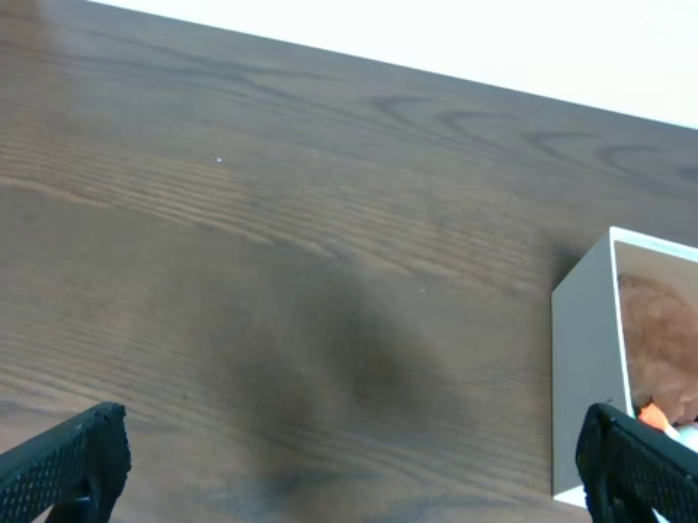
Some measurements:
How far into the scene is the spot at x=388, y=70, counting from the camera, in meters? 0.637 m
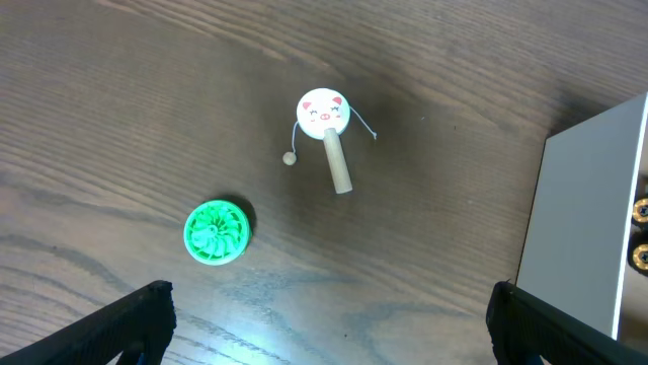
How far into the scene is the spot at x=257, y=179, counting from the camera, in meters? 0.300 m
